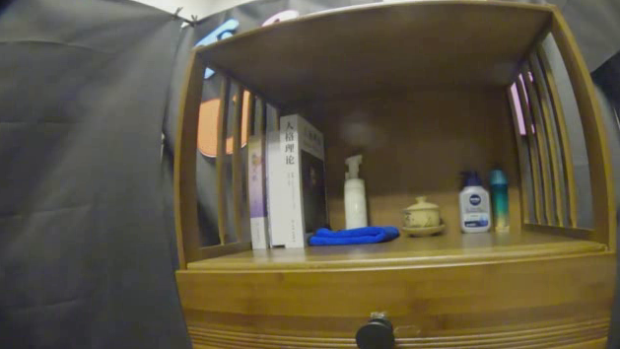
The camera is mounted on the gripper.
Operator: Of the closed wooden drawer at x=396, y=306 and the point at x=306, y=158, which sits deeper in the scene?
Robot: I'd go with the point at x=306, y=158.
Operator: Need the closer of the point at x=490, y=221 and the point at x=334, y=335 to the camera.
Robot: The point at x=334, y=335 is closer.
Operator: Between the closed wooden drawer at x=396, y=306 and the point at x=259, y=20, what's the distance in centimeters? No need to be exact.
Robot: Around 151 cm, point to point.
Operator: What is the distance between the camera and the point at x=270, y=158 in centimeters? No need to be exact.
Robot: 61 cm or so.
